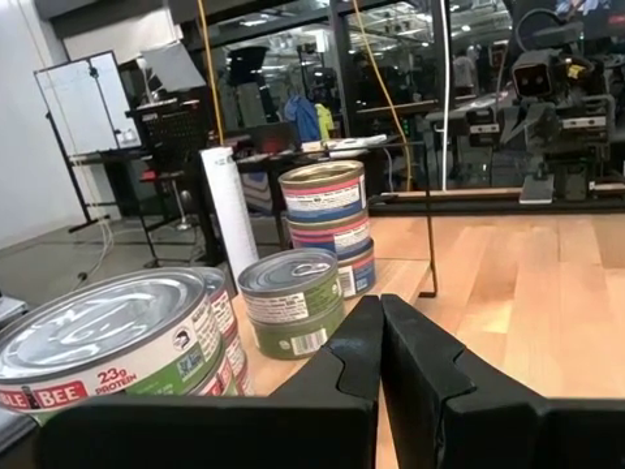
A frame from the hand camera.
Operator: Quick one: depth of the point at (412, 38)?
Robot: Looks like 3.307 m.
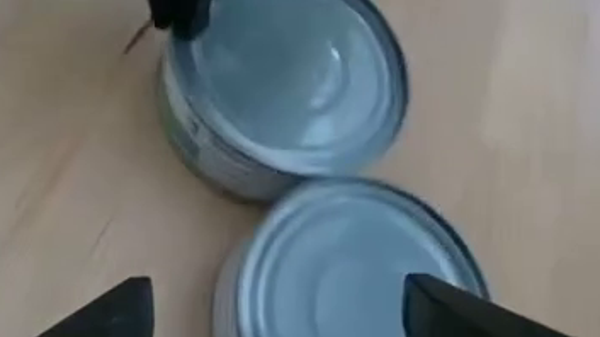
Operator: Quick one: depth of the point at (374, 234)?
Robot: Looks like 0.176 m.
